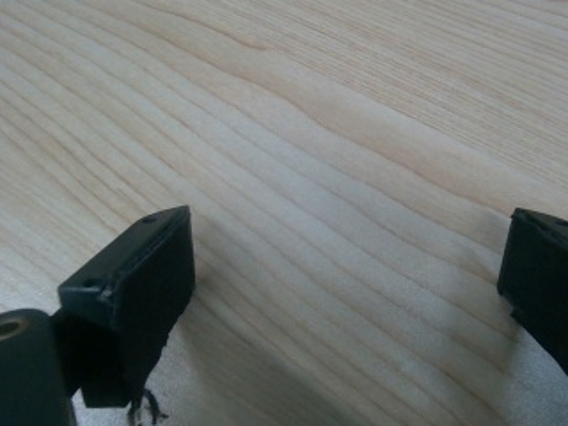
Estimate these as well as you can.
please estimate depth for the point at (9, 109)
A rough figure will do.
Answer: Around 6 inches.
What is the direct line distance between the point at (9, 109) and the point at (291, 190)? A rough figure will do.
Answer: Around 5 inches.
distance camera the point at (307, 109)
A rough figure will do.
Answer: Around 6 inches.
From where the camera stands, is the point at (52, 57) or the point at (469, 288) closer?
Answer: The point at (469, 288).
is the point at (291, 190) further away than 9 inches from cam
Answer: No.
Looking at this photo, what's the depth of the point at (0, 169)? A rough figure will do.
Answer: Around 6 inches.
Is the point at (300, 215) out past 3 inches from the camera?
Answer: Yes.
From the point at (52, 57), how far is the point at (469, 288)? A rough figure will do.
Answer: Around 7 inches.
